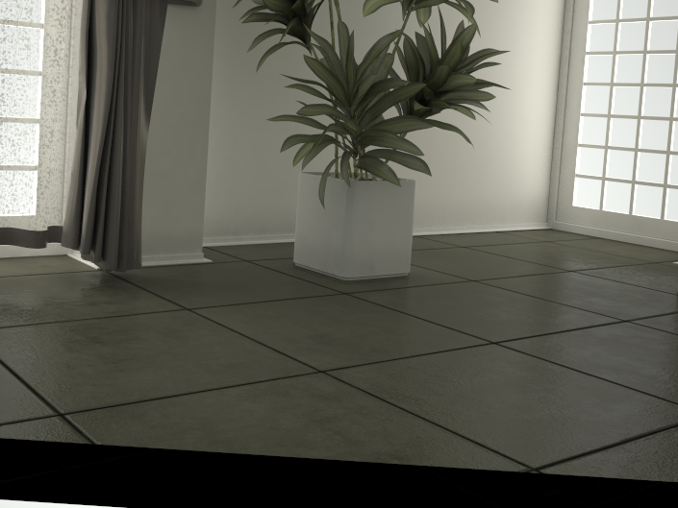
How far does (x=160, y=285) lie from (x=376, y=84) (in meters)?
0.97

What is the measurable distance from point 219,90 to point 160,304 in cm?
127

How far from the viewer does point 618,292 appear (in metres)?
3.19

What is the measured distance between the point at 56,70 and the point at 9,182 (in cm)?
39

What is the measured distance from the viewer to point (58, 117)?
269cm

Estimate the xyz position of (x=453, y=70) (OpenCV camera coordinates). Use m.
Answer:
(0.42, -0.67, 3.10)

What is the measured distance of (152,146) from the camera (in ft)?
9.69

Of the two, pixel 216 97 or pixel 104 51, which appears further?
pixel 216 97

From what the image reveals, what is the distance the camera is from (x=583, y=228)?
4764mm

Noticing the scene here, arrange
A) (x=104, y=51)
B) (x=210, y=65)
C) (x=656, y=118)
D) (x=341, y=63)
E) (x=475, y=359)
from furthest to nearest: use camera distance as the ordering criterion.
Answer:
(x=656, y=118)
(x=210, y=65)
(x=341, y=63)
(x=104, y=51)
(x=475, y=359)

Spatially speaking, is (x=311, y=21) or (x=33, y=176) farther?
(x=311, y=21)

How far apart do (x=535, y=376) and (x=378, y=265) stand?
3.60 feet

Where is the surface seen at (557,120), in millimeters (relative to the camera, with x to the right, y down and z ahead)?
(1232, -757, 4840)

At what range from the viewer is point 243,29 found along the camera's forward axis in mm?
3450

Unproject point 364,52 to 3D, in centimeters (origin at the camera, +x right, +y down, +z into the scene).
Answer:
(12, -93, 388)

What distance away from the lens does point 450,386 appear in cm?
194

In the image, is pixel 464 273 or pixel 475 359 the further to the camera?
pixel 464 273

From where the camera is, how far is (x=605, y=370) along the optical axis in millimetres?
2167

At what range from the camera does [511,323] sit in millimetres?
2579

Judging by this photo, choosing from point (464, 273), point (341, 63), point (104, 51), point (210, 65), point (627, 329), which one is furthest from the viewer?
point (464, 273)

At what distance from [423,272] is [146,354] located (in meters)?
1.53

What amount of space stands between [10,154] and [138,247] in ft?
1.67

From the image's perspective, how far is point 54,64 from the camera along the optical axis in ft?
8.42
